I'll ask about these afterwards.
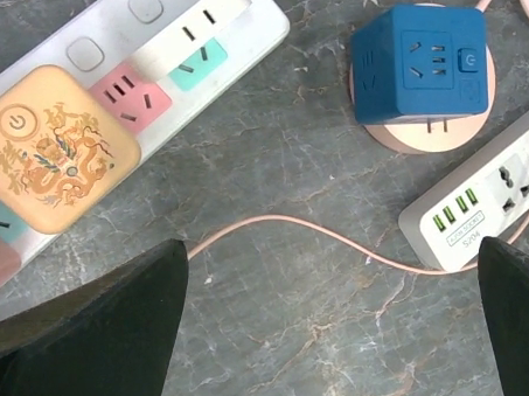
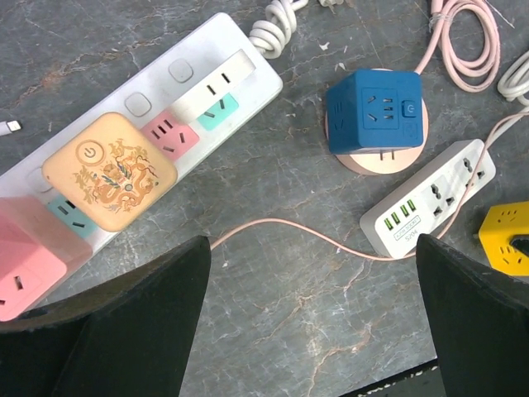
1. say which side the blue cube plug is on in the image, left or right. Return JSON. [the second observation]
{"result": "right"}
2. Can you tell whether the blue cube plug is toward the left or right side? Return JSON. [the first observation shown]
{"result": "right"}
